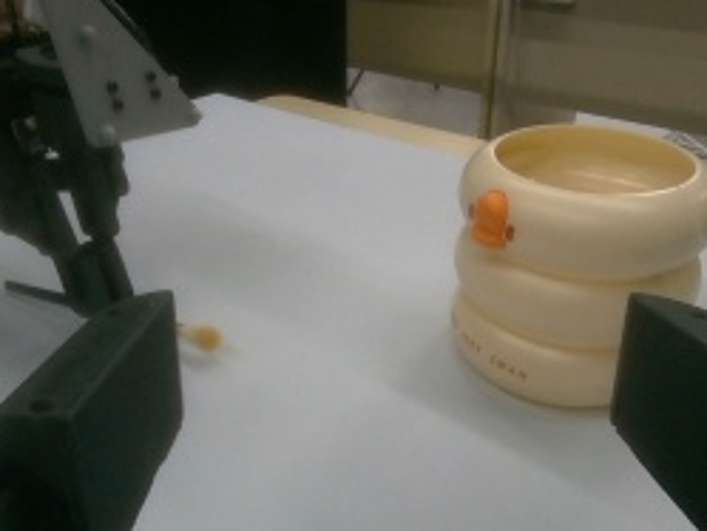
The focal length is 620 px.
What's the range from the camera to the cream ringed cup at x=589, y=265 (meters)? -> 0.230 m.
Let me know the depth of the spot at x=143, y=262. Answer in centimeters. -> 38.6 cm.
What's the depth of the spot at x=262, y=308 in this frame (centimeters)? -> 34.2 cm.
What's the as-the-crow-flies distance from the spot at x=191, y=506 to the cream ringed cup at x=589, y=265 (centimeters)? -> 17.5 cm.
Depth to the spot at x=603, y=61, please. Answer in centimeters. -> 159.6 cm.
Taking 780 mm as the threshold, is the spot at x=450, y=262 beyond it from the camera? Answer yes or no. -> No.
